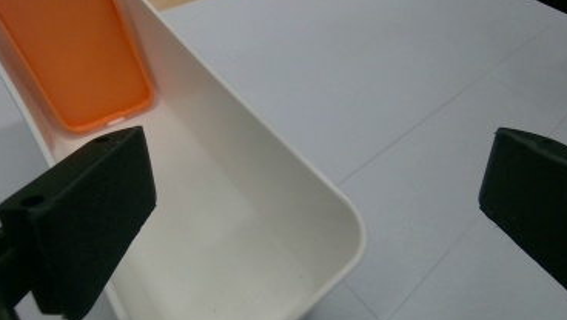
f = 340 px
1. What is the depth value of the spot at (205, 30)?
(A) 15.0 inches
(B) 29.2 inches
A
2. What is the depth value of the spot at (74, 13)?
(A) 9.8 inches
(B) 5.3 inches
A
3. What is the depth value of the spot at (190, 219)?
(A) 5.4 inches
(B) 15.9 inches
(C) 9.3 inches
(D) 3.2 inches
C
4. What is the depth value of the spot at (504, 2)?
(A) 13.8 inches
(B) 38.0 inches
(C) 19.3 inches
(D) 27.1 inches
C
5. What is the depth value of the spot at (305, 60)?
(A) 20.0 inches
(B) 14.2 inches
B
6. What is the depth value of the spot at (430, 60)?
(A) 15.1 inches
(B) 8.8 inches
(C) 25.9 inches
A
